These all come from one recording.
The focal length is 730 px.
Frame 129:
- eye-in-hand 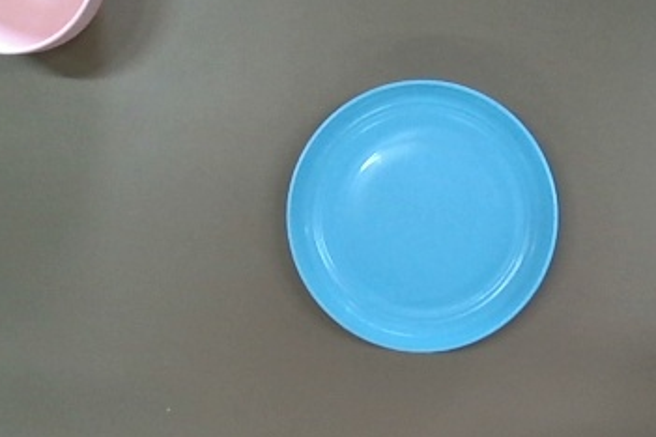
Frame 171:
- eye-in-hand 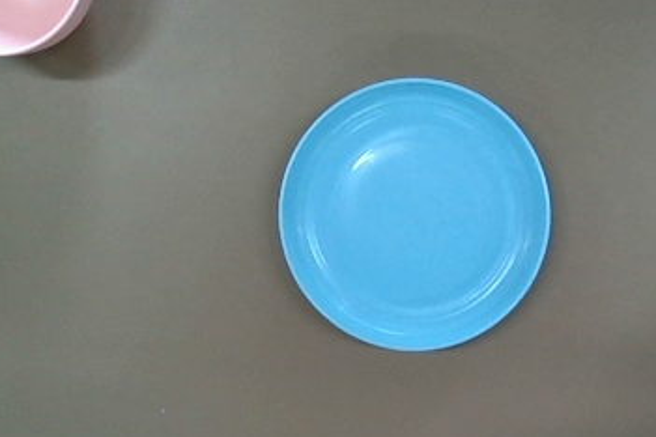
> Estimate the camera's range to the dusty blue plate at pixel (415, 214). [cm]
54.8 cm
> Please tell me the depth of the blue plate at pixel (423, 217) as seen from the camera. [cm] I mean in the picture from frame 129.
54.9 cm
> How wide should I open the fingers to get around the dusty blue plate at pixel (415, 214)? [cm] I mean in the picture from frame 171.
20.2 cm
